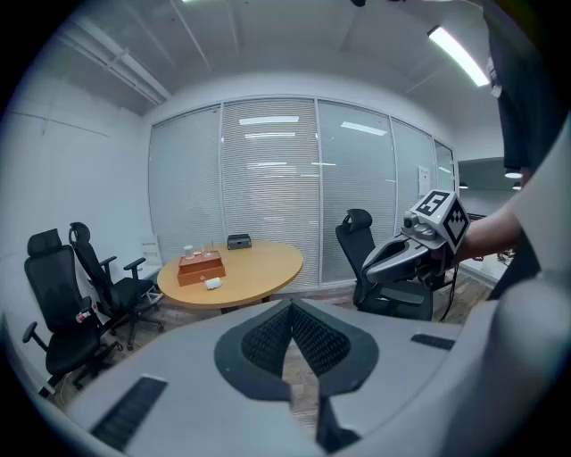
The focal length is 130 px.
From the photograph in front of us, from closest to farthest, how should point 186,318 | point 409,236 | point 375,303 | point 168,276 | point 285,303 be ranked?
point 285,303, point 409,236, point 168,276, point 375,303, point 186,318

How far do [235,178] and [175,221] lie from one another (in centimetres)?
94.4

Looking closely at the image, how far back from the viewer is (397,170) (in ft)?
4.637

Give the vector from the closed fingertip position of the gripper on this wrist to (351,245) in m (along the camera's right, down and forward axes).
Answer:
(0.446, 0.059, 0.788)

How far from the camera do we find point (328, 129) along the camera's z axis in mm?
1297

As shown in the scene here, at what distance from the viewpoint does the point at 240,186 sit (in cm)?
136.6

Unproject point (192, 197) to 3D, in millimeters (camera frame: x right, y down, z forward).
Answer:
(-1103, -374, 1341)

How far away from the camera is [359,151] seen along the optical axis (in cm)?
135.9

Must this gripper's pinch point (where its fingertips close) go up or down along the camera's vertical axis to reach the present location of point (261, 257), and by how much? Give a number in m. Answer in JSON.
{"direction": "down", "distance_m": 0.138}

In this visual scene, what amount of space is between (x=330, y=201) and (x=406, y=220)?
132.6cm

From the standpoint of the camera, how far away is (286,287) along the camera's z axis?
1.610 m

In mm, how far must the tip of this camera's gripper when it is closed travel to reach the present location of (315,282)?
1665

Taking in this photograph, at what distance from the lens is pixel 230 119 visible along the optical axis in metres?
1.212

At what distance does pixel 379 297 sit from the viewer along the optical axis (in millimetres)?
807

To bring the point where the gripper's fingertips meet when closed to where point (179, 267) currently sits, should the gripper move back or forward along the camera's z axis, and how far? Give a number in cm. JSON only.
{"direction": "forward", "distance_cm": 48.9}

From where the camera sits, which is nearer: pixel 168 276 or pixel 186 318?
pixel 168 276

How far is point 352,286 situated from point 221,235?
1.806 m

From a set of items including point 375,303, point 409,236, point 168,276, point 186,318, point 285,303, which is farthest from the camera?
point 186,318

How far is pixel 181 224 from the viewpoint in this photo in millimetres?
1387

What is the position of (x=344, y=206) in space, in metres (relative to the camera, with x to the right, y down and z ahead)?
(0.656, -0.270, 1.470)

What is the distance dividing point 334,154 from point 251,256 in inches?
53.85

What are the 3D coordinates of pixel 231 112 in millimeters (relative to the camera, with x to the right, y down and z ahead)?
(-654, -1373, 1195)

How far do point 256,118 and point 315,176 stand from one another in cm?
94.8

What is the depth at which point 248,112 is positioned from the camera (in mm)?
1212

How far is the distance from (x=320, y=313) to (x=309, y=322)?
1.0 centimetres

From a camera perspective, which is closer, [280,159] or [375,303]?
[375,303]

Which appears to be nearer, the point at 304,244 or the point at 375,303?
the point at 375,303
